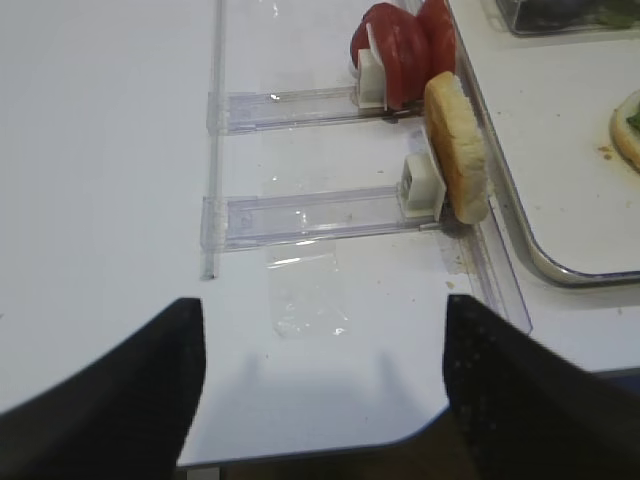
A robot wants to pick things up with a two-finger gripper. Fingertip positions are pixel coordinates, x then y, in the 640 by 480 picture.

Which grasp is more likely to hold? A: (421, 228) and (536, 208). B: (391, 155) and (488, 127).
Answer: B

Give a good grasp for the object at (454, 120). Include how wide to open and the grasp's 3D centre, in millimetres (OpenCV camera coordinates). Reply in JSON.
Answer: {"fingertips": [[396, 161], [488, 132]], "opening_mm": 58, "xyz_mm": [70, -40, 282]}

